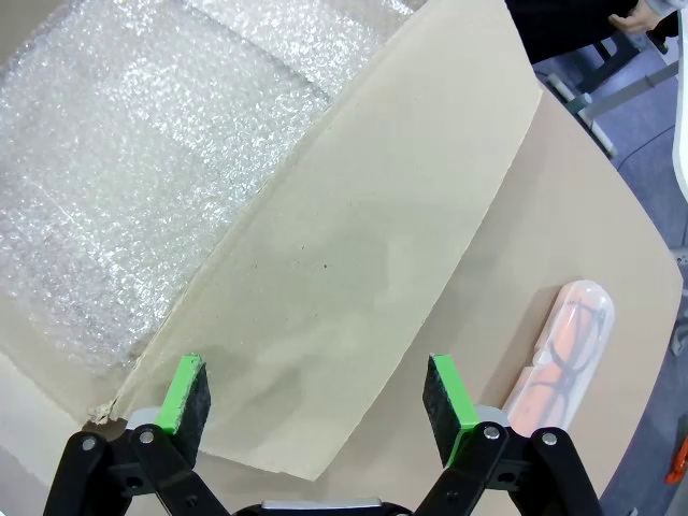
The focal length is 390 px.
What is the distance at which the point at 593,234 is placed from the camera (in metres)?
0.32

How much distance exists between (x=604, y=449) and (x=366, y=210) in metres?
0.36

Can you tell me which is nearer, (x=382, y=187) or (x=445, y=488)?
(x=445, y=488)

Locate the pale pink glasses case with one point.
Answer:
(564, 361)

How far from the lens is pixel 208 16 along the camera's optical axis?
230mm

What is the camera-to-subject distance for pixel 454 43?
0.19 metres

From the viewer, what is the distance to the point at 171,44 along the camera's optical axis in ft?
0.75

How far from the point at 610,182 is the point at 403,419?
1.043 feet

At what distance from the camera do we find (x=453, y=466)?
8.4 centimetres

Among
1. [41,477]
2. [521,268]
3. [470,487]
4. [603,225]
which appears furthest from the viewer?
[603,225]

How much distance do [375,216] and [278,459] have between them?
0.439 ft

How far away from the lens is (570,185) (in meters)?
0.32

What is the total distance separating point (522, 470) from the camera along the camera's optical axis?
0.09 meters

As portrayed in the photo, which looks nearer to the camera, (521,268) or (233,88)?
(233,88)

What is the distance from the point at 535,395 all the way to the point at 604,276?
0.14m

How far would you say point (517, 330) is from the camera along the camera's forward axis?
0.28 meters

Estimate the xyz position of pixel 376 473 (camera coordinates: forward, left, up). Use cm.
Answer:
(24.5, -2.2, -14.5)

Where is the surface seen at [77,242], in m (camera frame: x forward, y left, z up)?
(0.199, 0.164, 0.015)
